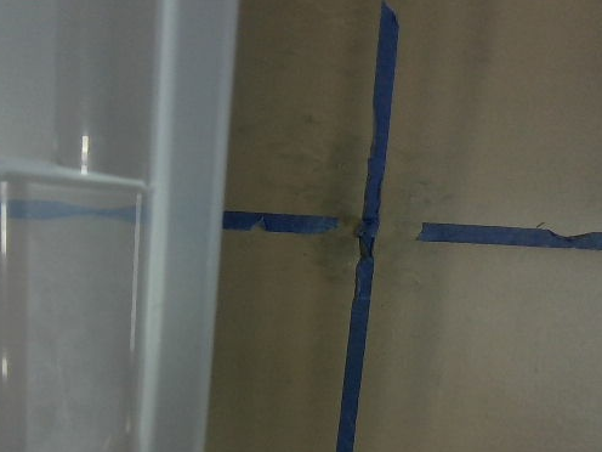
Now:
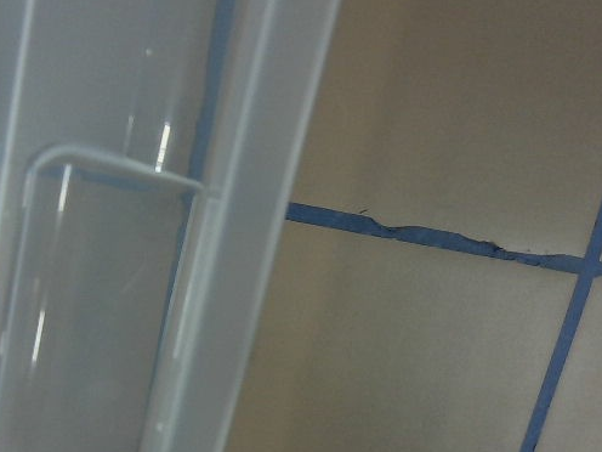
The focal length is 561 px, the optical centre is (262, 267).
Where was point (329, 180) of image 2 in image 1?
[503, 197]
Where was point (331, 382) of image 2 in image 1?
[518, 399]
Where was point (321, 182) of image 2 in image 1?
[494, 201]
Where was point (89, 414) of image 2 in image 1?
out of view
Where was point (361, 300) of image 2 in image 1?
[542, 314]
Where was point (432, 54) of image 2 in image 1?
[599, 57]
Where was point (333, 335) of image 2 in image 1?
[516, 353]
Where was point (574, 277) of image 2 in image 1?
out of view
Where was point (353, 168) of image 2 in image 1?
[526, 182]
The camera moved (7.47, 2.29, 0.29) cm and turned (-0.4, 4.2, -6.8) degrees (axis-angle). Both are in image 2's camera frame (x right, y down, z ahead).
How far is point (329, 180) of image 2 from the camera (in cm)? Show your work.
In image 1: (503, 197)
Lens distortion: small
Corrected for the turn = (503, 197) rotated by (0.4, -4.2, 6.8) degrees = (462, 221)
Parallax in x = 462 − 329 = 133 px
Pixels from centre = 462 − 262 = 200 px
Depth = (focal length × move right − pixels from centre × move ahead) / parallax = (561 × 7.47 − 200 × 0.29) / 133 = (4190.67 − 58) / 133 = 4132.67 / 133 = 31.1 cm
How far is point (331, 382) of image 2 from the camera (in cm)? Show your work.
In image 1: (518, 399)
Lens distortion: small
Corrected for the turn = (518, 399) rotated by (0.4, -4.2, 6.8) degrees = (453, 417)
Parallax in x = 453 − 331 = 122 px
Pixels from centre = 453 − 262 = 191 px
Depth = (focal length × move right − pixels from centre × move ahead) / parallax = (561 × 7.47 − 191 × 0.29) / 122 = (4190.67 − 55.39) / 122 = 4135.28 / 122 = 33.9 cm
